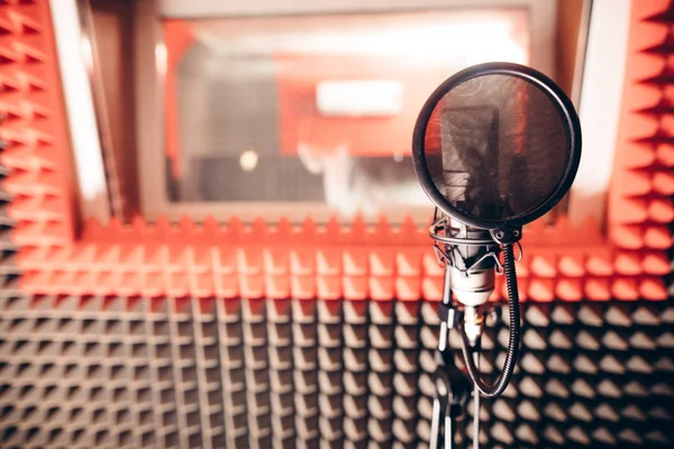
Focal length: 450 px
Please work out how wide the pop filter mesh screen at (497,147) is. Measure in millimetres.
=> 139 mm.
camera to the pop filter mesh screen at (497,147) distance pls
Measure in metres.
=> 0.427 m.
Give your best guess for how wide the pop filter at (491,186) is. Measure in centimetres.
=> 14.1 cm.
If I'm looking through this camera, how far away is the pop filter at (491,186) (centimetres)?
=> 43.3 cm.
